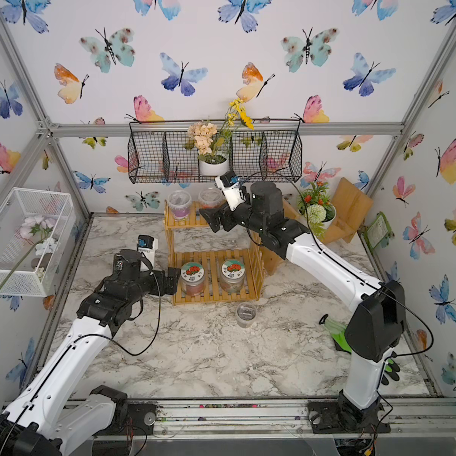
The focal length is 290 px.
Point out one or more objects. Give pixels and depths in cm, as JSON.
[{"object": "purple seed plastic jar", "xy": [179, 201], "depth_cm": 79.9}, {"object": "dark seed plastic jar", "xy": [246, 312], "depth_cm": 88.8}, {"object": "bamboo two-tier shelf", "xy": [231, 275], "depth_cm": 91.8}, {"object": "pink artificial flower stem", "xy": [37, 228], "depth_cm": 75.9}, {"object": "white pot peach flowers", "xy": [212, 144], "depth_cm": 87.8}]
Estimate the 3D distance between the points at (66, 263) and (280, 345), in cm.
85.5
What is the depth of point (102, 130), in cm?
95.6
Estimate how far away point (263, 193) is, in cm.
62.0
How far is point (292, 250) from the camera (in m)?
0.594
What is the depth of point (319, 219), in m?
0.924
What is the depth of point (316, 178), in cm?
112.4
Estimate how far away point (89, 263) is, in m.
1.082
